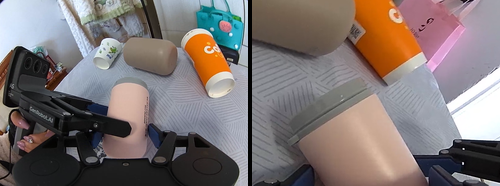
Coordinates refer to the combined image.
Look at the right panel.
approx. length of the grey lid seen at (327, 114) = 5.2 centimeters
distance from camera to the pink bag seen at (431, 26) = 88.9 centimeters
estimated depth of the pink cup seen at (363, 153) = 13.4 centimeters
